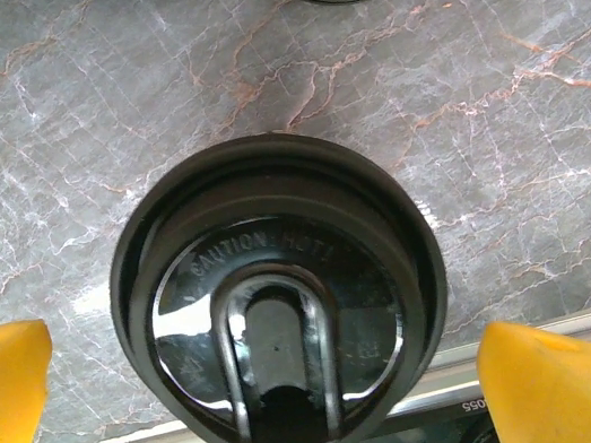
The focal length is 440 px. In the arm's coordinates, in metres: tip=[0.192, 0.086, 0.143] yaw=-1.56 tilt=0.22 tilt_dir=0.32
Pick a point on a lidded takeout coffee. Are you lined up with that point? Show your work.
Lidded takeout coffee: pixel (277, 305)
Spot straight below the gripper: (267, 331)
Offset right in the picture ≈ 0.002 m
Offset up in the picture ≈ 0.007 m
Picture right, in the arm's axes = (cos(yaw), sin(yaw)) = (cos(-1.56), sin(-1.56)) = (0.011, -1.000)
Picture up, in the arm's axes = (-sin(yaw), cos(yaw)) = (1.000, 0.011)
Move = offset right × picture right + offset up × picture up = 0.002 × (0.011, -1.000) + 0.007 × (1.000, 0.011) = (0.007, -0.002) m
Target = tip + move = (0.192, 0.086) + (0.007, -0.002) = (0.199, 0.084) m
Length of the move = √(0.007² + (-0.002)²) = 0.007 m
Lined up (within 0.02 m)? 0.007 < 0.02, so yes
